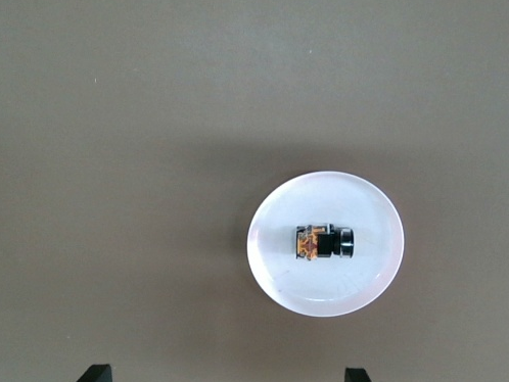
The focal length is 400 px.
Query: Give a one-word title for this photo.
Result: Component
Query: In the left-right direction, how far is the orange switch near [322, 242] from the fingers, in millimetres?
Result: 88 right
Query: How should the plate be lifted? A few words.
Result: Keep it level
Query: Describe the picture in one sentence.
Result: A small black and orange component sits on a round white plate on a plain brownish-grey surface.
